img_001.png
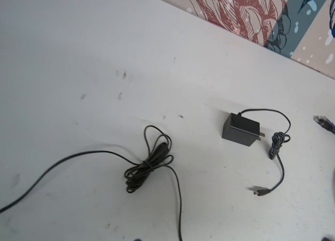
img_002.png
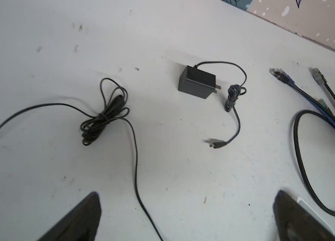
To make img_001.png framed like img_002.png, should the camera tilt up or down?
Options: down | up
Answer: down
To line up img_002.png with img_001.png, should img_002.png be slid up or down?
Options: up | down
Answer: down
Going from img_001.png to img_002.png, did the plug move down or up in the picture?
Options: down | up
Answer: up
